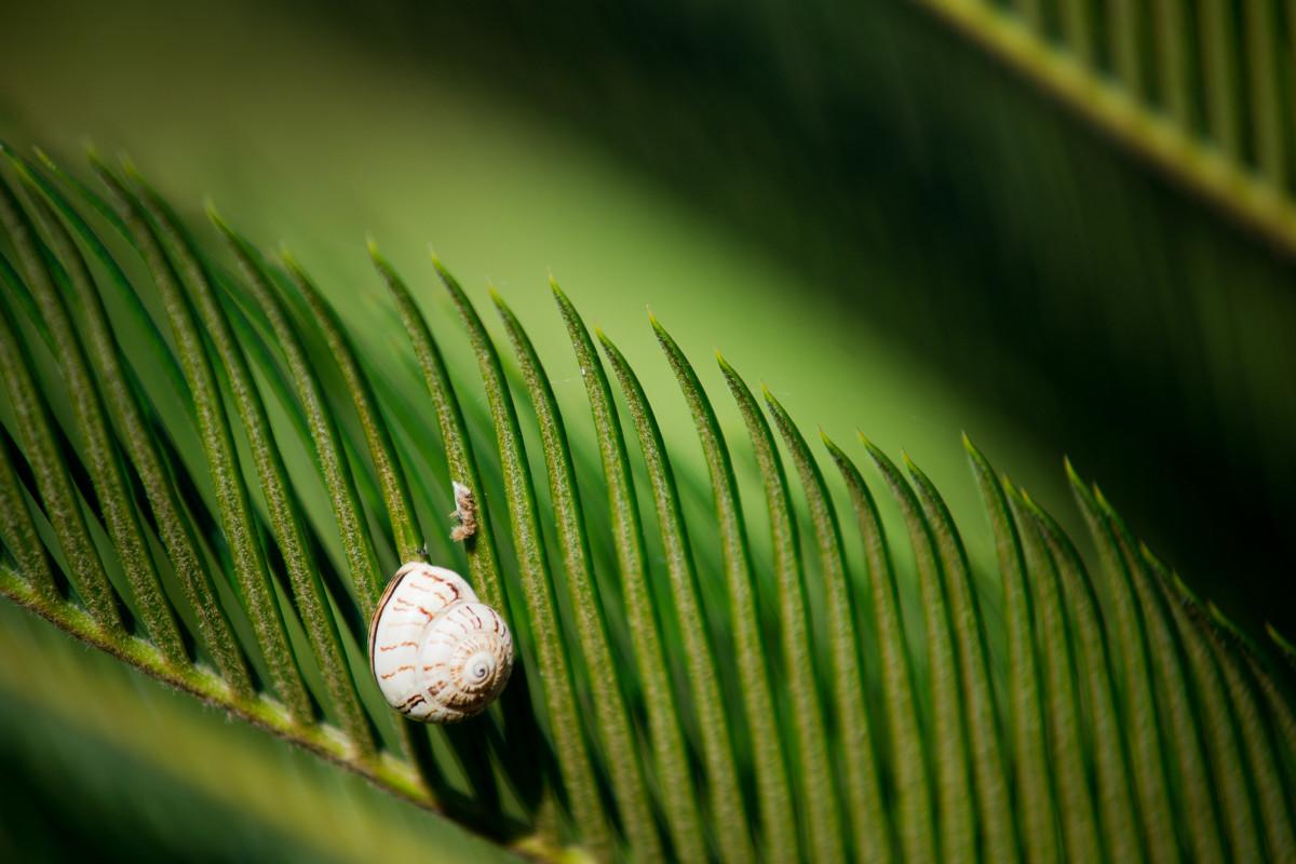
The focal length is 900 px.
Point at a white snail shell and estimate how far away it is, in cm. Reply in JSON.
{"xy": [439, 647], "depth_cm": 7.5}
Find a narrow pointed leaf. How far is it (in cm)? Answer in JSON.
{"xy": [272, 482], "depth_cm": 7.3}
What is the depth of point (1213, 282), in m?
0.095
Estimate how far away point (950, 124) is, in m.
0.097
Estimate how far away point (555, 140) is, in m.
0.098
